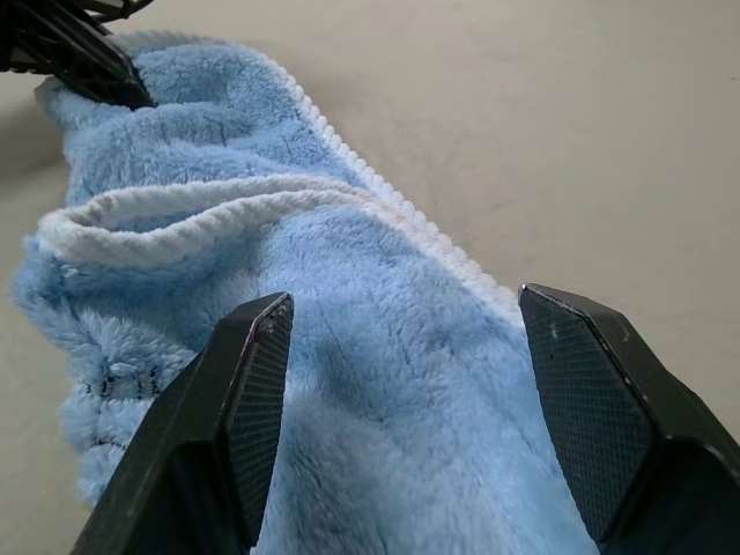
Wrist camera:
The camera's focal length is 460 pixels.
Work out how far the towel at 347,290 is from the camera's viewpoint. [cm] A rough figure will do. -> Approximately 11 cm.
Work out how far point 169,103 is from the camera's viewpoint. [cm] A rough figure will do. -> Approximately 19 cm.
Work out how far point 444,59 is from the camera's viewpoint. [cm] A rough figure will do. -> Approximately 26 cm.
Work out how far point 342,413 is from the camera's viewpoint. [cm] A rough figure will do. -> Approximately 10 cm.
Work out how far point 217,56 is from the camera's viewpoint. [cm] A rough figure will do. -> Approximately 21 cm.
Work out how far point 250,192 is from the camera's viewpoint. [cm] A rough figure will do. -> Approximately 13 cm.
